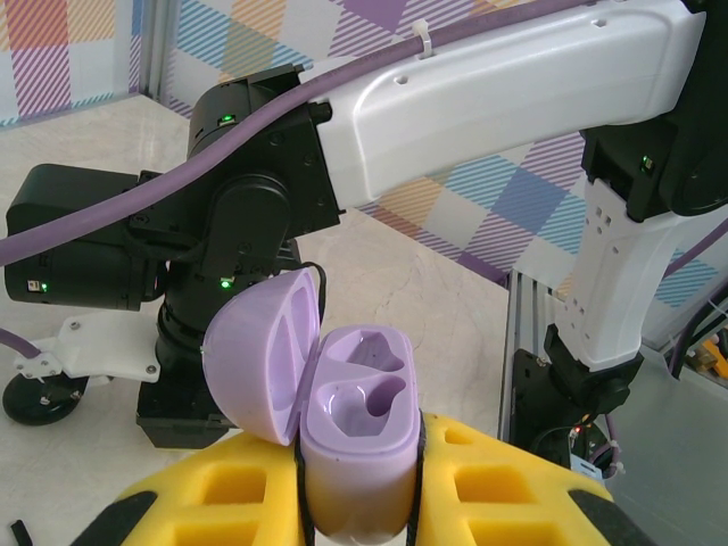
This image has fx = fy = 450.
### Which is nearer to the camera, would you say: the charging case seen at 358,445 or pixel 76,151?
the charging case seen at 358,445

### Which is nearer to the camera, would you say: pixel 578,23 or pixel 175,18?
pixel 578,23

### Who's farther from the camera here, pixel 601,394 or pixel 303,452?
pixel 601,394

